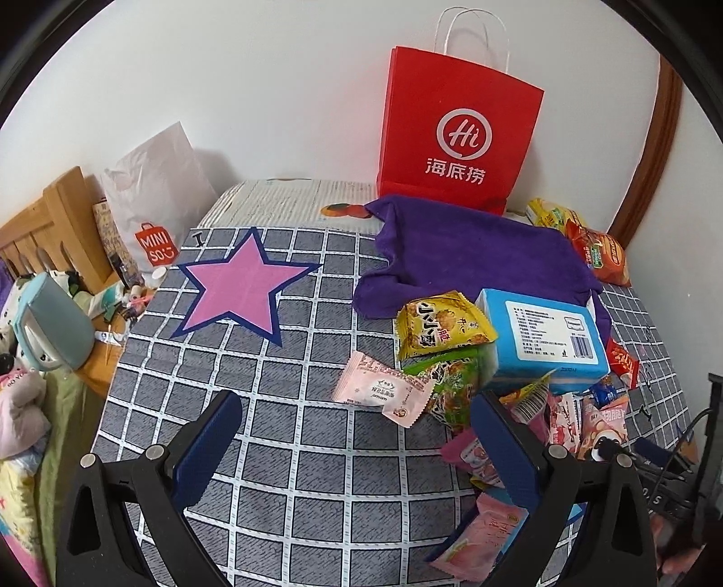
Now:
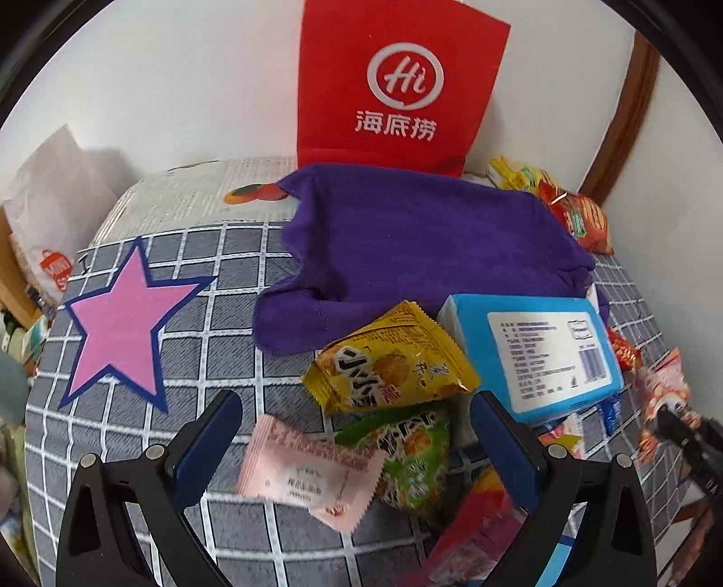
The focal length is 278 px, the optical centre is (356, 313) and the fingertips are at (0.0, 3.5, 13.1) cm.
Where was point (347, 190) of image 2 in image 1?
[417, 218]
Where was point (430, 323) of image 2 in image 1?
[470, 304]
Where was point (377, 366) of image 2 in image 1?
[438, 316]
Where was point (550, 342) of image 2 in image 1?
[548, 325]
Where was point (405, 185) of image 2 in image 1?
[458, 218]
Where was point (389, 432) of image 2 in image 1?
[439, 366]
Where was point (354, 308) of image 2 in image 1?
[422, 290]
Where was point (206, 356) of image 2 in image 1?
[315, 313]
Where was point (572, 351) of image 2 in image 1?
[565, 334]
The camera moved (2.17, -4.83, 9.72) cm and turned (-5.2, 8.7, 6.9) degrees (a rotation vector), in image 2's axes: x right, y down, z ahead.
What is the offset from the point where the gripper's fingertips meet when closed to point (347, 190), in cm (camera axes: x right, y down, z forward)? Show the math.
In image 1: (417, 218)
Lens distortion: too large to triangulate
Depth: about 28.9 cm
Right of the camera: about -1.0 cm
Down from the camera: about -13.7 cm
Offset = (right, down, depth) - fingertips = (-1.0, -13.7, 28.9) - (0.0, 3.5, 13.1) = (-1.0, -17.2, 15.8) cm
Is that point where the fingertips would close? no
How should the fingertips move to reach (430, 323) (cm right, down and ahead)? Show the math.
In image 1: (470, 304)
Lens distortion: small
Without the rotation = (470, 304) rotated by (5.2, -8.7, -6.9) degrees = (421, 269)
Shift in y = 269 - 323 = -54 px
Pixels from centre = 269 - 313 = -44 px
Depth = (focal length * move down - pixels from centre * move ahead) / shift = (278 * (-4.83) - (-44) * 9.72) / (-54) = (-1342.74 - (-427.68)) / (-54) = -915.06 / (-54) = 16.9 cm
Right of the camera = (x - centre x) * depth / focal length = (430 - 356) * 16.9 / 278 = 4.5 cm
Down from the camera = (y - centre y) * depth / focal length = (323 - 313) * 16.9 / 278 = 0.6 cm
Offset = (right, down, depth) - fingertips = (4.5, 0.6, 16.9) - (0.0, 3.5, 13.1) = (4.5, -2.9, 3.8) cm
Is that point where the fingertips would close? no
